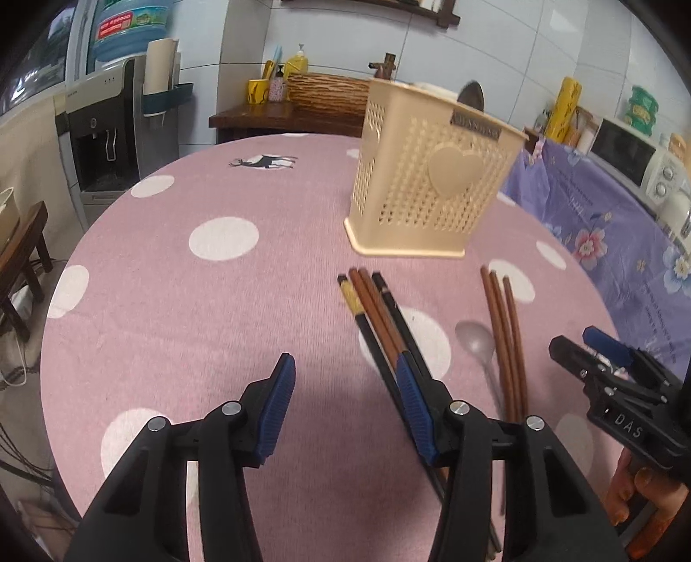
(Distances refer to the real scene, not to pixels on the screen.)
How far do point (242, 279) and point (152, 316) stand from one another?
8.0 cm

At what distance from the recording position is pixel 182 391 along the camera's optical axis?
0.426 feet

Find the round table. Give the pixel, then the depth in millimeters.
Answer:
(173, 303), 171 millimeters

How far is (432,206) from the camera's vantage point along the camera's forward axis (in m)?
0.22

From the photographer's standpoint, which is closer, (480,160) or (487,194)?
(480,160)

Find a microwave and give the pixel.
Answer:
(631, 156)

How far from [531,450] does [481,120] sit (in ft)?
0.69

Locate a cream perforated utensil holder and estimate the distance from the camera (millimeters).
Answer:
[432,173], 190 millimeters

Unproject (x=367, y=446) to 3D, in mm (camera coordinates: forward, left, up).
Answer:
(132, -12, -89)

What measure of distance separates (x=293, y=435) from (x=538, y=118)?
5.071ft

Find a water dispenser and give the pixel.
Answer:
(108,130)

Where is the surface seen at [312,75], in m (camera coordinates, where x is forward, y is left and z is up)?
(0.580, 0.097, 0.621)

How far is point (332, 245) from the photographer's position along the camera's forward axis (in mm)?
248

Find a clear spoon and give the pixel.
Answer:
[477, 342]

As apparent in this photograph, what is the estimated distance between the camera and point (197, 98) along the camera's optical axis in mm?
602

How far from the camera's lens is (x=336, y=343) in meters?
0.18

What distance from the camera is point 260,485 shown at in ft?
0.35

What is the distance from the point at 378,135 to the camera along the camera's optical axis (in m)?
0.17

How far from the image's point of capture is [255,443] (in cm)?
6.5

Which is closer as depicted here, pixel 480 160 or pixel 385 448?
pixel 385 448

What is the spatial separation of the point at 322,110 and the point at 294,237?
64.9 centimetres

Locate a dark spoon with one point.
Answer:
[471,93]

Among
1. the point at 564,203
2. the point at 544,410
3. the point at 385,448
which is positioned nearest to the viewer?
the point at 385,448
